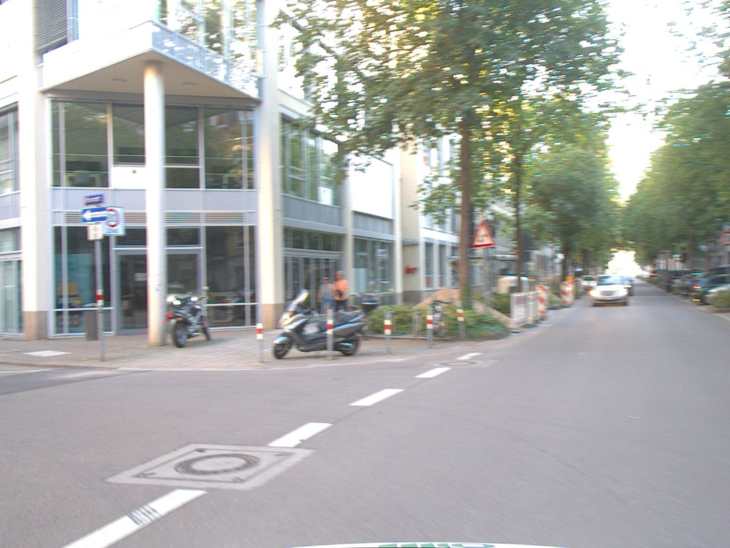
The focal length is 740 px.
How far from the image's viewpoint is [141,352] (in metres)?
16.8

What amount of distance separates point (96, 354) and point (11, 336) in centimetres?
703

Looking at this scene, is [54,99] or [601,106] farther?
[601,106]

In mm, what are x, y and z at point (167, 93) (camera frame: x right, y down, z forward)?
(-5643, -4907, 21281)

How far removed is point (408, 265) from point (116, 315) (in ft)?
64.7

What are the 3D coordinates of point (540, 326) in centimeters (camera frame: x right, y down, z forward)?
(555, 158, 2314)

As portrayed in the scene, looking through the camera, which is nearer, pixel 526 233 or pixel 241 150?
pixel 241 150

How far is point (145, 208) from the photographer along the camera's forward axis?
2155 cm

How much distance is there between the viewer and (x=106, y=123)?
78.0 feet

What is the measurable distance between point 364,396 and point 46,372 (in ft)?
23.8

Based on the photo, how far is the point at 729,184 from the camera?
108 feet

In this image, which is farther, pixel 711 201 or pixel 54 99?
pixel 711 201

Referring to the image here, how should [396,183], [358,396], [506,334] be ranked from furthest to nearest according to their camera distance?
1. [396,183]
2. [506,334]
3. [358,396]

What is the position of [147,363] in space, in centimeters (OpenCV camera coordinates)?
(-440, 172, 1517)

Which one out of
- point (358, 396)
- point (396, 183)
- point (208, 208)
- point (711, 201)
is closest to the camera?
point (358, 396)

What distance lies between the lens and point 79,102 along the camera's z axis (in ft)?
69.1

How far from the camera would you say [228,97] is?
21.9 m

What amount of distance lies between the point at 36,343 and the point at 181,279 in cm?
411

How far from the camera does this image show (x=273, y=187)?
22278mm

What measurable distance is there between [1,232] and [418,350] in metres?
13.7

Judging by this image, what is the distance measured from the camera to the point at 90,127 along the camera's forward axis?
2465 cm

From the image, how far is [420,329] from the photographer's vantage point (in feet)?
64.6

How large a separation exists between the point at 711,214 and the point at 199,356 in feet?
98.5
